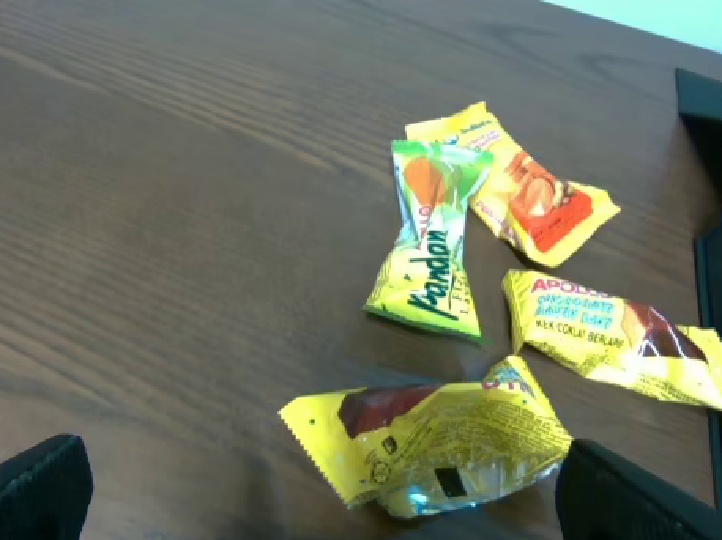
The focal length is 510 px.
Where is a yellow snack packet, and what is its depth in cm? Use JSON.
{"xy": [431, 449], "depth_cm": 18.2}
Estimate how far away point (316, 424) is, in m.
0.194
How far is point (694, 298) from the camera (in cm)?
28.8
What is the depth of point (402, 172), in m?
0.275
